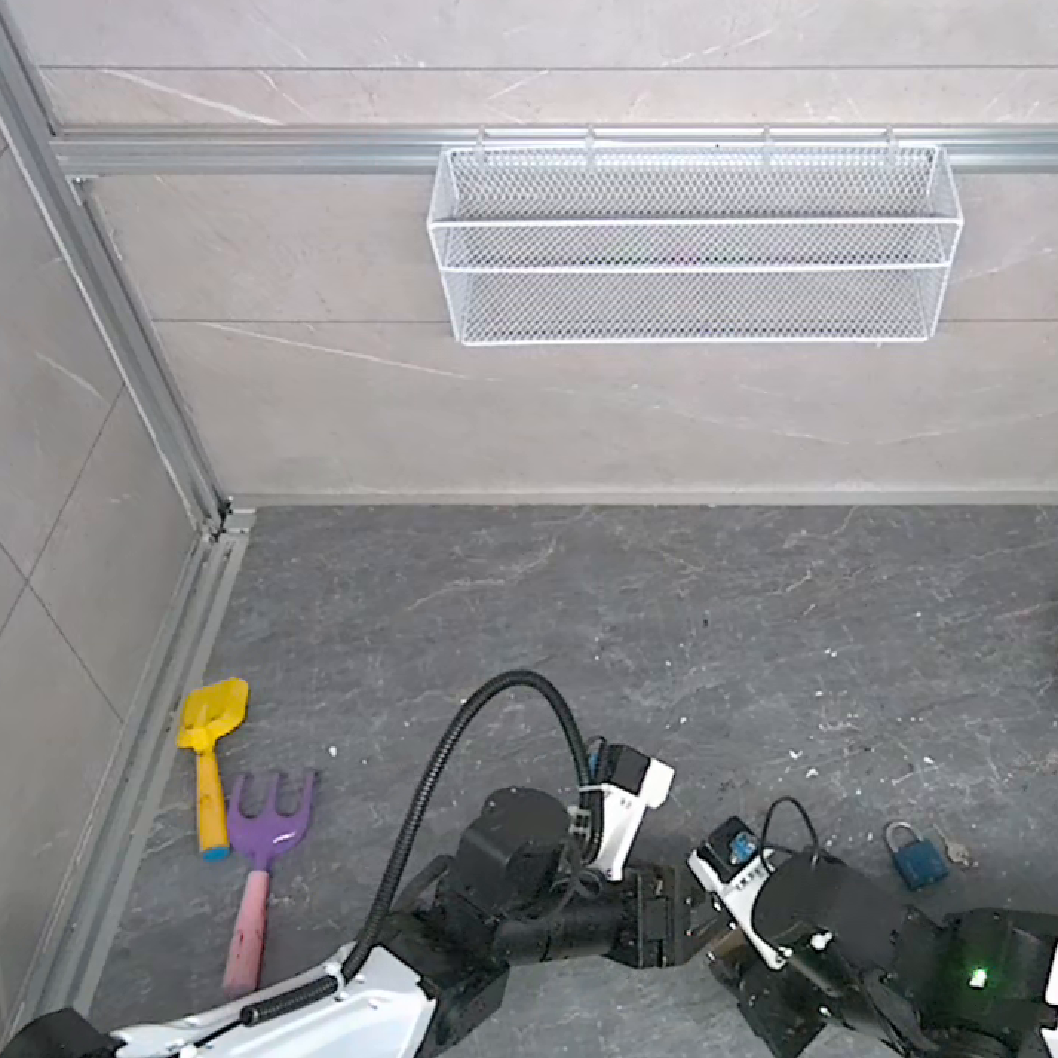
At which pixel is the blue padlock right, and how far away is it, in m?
(922, 864), 0.945 m
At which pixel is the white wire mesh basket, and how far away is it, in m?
(876, 270), 1.013 m
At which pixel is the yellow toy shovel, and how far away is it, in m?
(214, 711), 1.033 m
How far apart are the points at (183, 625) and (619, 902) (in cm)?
69.6
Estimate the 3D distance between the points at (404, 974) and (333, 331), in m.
0.709
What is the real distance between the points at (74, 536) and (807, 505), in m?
0.748
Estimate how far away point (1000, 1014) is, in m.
0.545
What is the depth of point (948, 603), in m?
1.141
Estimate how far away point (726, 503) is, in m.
1.234
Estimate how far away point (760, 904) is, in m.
0.623
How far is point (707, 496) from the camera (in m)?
1.257
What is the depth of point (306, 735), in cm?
104.1
